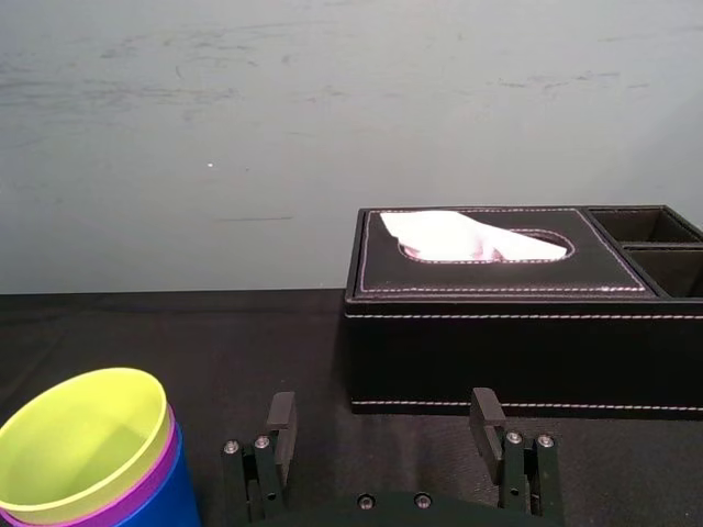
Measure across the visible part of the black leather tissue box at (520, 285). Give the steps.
Actual size ≈ 14.9 cm
Endpoints: (520, 208), (520, 414)
Apparent size = 414 − 208 = 206 px
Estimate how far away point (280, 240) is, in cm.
68.8
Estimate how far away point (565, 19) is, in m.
0.502
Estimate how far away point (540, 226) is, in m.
0.306
